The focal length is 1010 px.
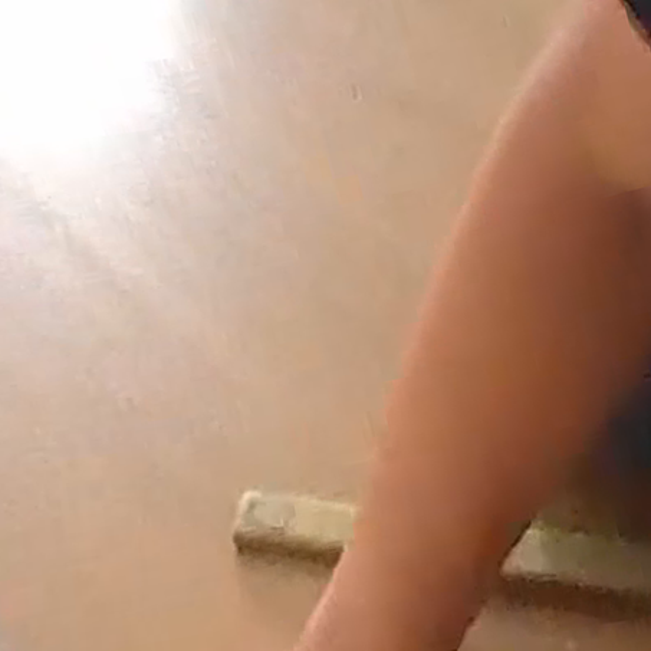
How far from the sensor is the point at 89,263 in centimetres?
71.9

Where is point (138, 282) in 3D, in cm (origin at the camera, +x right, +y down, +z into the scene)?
(-13.3, -3.1, 72.5)

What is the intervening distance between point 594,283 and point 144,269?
42.6cm

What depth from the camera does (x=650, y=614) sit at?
50.1 centimetres

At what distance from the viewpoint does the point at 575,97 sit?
32.5 cm

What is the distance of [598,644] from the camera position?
492mm

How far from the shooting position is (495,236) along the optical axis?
1.186 feet

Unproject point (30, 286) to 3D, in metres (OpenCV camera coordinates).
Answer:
(-0.203, -0.027, 0.706)

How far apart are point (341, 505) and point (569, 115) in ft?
0.910

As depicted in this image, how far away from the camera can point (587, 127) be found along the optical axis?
1.082 ft

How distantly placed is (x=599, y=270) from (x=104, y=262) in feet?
1.444

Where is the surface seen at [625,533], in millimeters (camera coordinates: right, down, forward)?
(153, 106, 515)

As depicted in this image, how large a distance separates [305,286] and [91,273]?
0.500 ft

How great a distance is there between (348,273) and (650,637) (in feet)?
1.133

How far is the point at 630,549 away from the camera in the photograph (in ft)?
1.682

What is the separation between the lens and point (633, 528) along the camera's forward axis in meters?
0.517

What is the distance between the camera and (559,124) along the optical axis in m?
0.331
